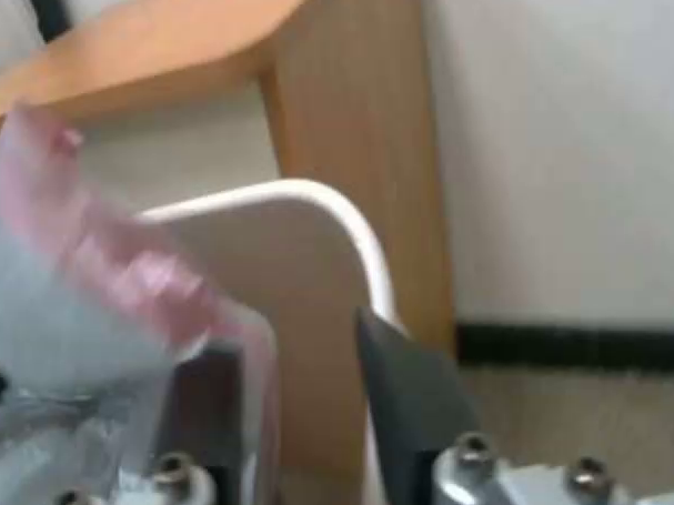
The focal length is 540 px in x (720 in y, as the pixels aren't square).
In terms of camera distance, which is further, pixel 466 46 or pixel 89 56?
pixel 466 46

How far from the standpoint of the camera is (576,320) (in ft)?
2.25

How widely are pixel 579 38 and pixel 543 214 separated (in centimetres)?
14.7

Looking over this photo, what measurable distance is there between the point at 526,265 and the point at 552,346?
0.09 meters

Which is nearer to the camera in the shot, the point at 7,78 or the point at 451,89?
the point at 7,78

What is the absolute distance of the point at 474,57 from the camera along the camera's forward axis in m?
0.60

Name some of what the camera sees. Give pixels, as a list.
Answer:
- trash can (283, 253)

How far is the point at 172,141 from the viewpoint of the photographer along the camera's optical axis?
34.0 cm

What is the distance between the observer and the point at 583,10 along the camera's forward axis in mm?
551

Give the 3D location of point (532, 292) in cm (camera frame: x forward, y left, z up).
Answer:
(69.0, -23.2, -3.8)

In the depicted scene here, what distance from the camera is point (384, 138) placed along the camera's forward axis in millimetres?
474

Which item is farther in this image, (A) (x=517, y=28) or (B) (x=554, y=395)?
(B) (x=554, y=395)

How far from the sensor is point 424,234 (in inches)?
23.59

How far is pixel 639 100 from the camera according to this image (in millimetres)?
568

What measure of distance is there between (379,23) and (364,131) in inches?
3.06

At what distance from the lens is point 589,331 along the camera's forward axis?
681 mm

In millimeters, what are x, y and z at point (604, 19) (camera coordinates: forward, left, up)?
(550, -244, 161)

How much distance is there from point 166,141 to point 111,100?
0.04m
